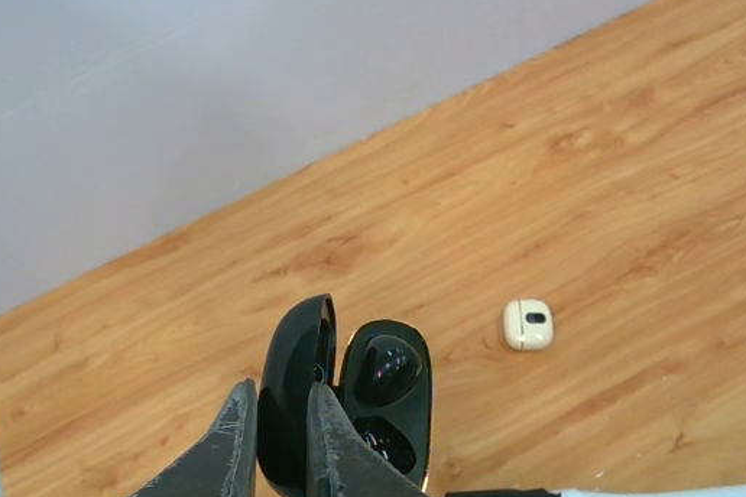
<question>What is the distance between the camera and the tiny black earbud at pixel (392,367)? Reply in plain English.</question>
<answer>Approximately 6 inches.</answer>
